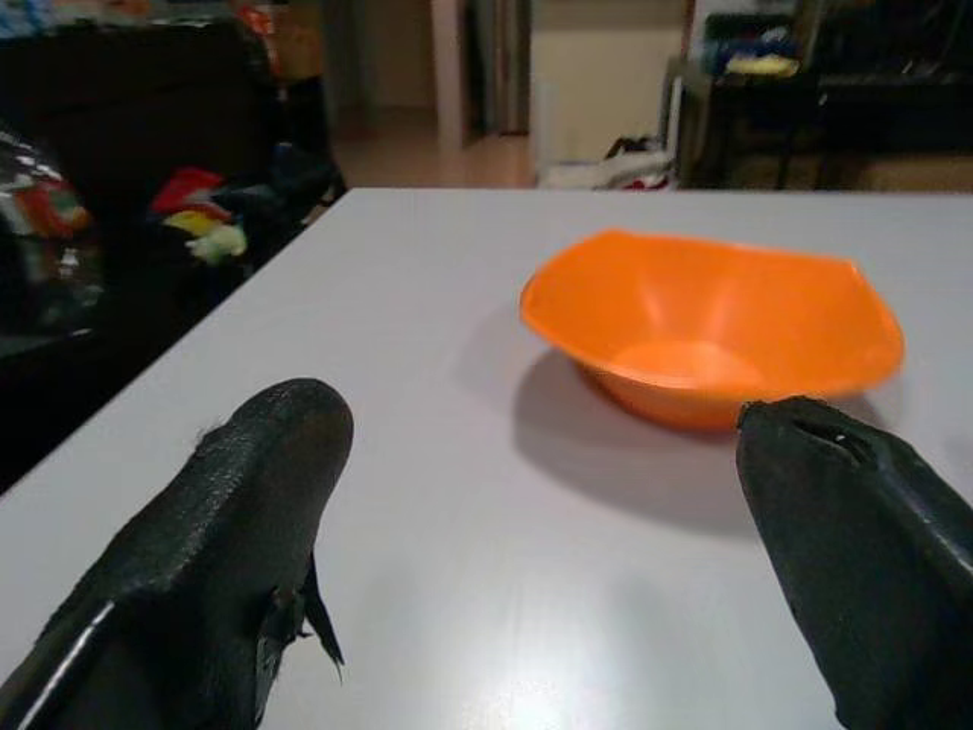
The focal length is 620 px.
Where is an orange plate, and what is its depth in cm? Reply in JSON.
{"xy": [694, 327], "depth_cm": 37.2}
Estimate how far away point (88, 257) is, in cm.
117.6
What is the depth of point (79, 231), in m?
1.205
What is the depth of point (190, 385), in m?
0.364
